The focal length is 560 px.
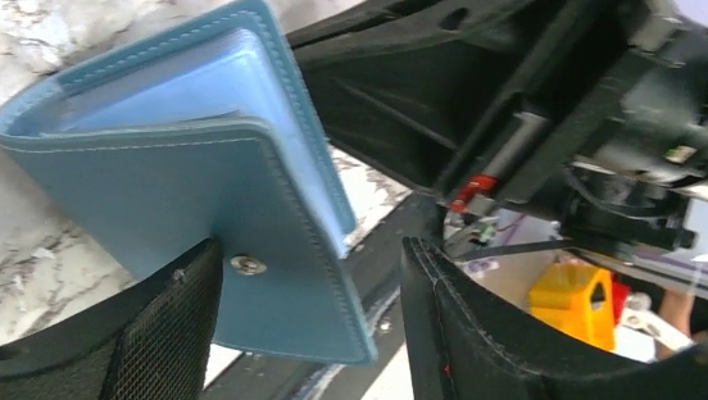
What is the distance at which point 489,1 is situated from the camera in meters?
0.151

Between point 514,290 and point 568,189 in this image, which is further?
point 514,290

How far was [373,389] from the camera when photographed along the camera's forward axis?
0.394 meters

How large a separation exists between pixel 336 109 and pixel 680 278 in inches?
26.95

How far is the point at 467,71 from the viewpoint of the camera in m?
0.172

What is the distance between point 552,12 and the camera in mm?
147

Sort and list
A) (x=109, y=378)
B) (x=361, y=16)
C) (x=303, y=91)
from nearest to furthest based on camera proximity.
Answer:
(x=109, y=378) < (x=303, y=91) < (x=361, y=16)

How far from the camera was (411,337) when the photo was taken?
4.77 inches

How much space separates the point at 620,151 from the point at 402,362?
283 mm

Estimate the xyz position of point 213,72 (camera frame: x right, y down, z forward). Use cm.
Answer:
(-3.4, -3.1, 13.1)

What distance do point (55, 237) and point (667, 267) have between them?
748 millimetres

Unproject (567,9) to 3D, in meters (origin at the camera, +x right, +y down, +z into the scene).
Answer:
(0.055, -0.049, 0.144)

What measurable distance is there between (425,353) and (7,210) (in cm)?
11.6

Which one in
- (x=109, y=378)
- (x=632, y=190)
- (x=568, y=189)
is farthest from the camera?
(x=568, y=189)

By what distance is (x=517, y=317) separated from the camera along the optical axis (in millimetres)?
91

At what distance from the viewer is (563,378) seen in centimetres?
4.3

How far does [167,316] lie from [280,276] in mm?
50

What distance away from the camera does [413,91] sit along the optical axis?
7.15 inches

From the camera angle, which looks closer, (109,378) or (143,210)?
(109,378)

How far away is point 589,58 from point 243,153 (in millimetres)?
104

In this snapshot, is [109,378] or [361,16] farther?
[361,16]

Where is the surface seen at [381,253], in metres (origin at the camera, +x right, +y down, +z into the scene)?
(0.017, 0.033, 0.350)

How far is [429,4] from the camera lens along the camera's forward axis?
178 mm
